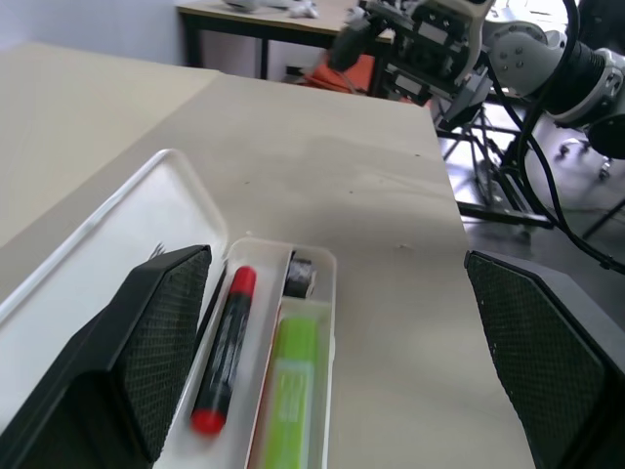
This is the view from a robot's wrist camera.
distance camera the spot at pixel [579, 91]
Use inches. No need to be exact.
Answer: 12in
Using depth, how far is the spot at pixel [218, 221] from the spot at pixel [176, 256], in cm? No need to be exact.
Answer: 22cm
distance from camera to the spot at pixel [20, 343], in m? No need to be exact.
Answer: 0.15m
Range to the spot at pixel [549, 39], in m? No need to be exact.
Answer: 0.30m
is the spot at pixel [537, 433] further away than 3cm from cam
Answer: yes
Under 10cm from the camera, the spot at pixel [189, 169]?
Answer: no
